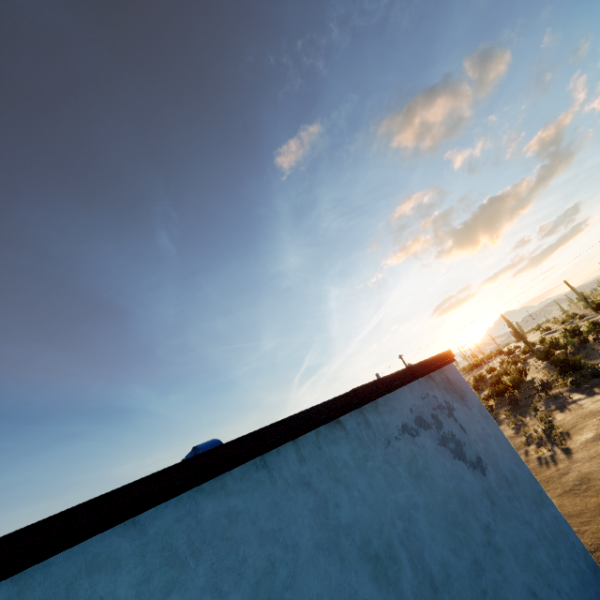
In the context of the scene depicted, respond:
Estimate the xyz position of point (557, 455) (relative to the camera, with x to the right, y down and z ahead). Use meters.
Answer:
(10.72, 6.46, 12.50)

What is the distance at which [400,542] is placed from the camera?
354 cm

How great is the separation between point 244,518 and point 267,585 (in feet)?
1.83

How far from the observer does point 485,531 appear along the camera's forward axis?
13.8 ft

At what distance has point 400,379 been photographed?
16.8ft

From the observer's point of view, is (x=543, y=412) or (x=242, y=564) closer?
(x=242, y=564)

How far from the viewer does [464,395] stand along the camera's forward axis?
19.2 ft

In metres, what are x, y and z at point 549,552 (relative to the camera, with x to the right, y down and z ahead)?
(3.76, 3.80, 4.51)

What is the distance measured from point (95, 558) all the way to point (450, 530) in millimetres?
4051

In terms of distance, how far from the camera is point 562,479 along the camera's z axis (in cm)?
1046

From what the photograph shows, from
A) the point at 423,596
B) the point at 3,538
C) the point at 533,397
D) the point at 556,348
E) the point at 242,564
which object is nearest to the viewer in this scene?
the point at 3,538

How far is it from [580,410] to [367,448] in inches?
748

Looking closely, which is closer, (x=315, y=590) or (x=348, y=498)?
(x=315, y=590)

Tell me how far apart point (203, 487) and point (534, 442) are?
60.7 ft

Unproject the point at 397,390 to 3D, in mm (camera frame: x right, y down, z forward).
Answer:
(1651, 1524, 5055)

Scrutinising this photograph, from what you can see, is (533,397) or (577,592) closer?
(577,592)

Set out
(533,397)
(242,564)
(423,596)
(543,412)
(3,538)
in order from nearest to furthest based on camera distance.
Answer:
(3,538) < (242,564) < (423,596) < (543,412) < (533,397)

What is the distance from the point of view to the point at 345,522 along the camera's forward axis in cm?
338

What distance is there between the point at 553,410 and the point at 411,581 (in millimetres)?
21384

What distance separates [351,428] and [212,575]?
2.22 metres

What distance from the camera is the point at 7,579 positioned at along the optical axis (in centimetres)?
208

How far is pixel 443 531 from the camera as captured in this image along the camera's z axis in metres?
3.89

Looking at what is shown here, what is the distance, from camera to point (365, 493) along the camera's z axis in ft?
12.1
